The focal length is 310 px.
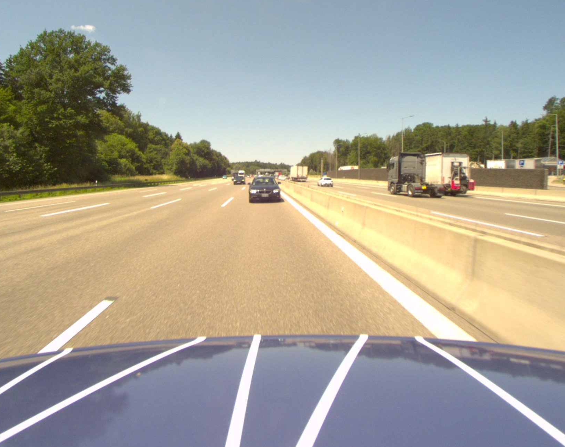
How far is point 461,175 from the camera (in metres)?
27.8

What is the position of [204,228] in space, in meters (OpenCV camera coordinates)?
(-2.53, 0.13, 10.00)

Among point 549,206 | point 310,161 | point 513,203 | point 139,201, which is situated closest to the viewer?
point 139,201

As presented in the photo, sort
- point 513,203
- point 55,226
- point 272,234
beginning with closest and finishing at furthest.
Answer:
point 272,234 < point 55,226 < point 513,203

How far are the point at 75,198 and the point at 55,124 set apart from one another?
22.4 m

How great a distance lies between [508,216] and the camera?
15.7 m

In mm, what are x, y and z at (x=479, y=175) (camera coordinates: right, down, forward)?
(15804, -3995, 26670)

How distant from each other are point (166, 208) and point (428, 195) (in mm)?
18769

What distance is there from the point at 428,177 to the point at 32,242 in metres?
27.4

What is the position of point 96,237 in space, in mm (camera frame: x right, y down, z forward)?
(-5379, 389, 8746)

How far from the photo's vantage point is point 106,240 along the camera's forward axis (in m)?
8.21

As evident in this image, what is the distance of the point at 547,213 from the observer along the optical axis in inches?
688

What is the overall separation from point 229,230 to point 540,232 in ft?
34.6

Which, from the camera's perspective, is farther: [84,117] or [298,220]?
[84,117]

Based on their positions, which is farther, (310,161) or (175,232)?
(310,161)

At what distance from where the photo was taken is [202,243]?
25.8 ft

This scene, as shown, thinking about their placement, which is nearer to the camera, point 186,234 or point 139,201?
point 186,234

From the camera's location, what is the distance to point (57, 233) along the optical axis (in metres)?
9.45

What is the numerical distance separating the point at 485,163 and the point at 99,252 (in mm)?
30108

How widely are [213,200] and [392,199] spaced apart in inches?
545

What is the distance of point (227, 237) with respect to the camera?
8461 mm

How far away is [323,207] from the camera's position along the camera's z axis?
11290 mm

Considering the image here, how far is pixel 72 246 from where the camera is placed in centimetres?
762
